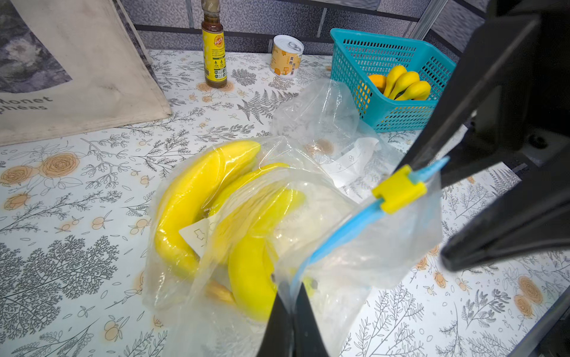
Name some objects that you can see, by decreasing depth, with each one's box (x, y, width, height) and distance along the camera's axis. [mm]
teal plastic basket: [330, 28, 125, 104]; 530 mm
yellow banana: [369, 74, 18, 19]; 471 mm
yellow banana: [383, 65, 24, 32]; 466 mm
yellow tin can: [270, 35, 34, 43]; 459 mm
yellow banana: [388, 71, 32, 28]; 456 mm
yellow banana: [395, 81, 36, 20]; 450 mm
brown sauce bottle: [202, 0, 25, 88]; 355 mm
yellow banana: [154, 140, 107, 138]; 188 mm

